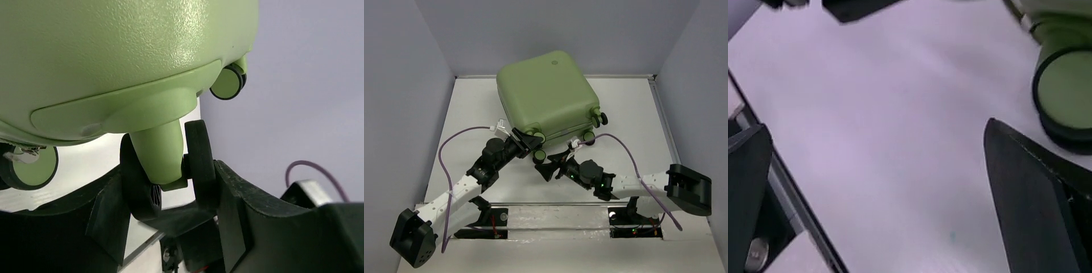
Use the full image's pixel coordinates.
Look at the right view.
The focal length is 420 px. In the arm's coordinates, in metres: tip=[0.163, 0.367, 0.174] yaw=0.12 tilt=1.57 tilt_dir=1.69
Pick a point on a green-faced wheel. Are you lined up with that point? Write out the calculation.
Green-faced wheel: pixel (1083, 89)
Spot straight below the gripper: (1020, 249)
Offset right in the image ≈ 0.067 m
Offset up in the image ≈ 0.063 m
Image right, in the arm's axes = (cos(yaw), sin(yaw)) = (cos(0.12), sin(0.12)) = (0.993, 0.120)
Image up, in the arm's axes = (-sin(yaw), cos(yaw)) = (-0.120, 0.993)
Move = offset right · image right + offset up · image up = 0.067 · (0.993, 0.120) + 0.063 · (-0.120, 0.993) = (0.059, 0.071) m
Goal = tip + move = (0.163, 0.367) + (0.059, 0.071) = (0.222, 0.438) m
Length of the move = √(0.059² + 0.071²) = 0.092 m
Lined up (within 0.02 m)? 0.092 ≥ 0.02, so no
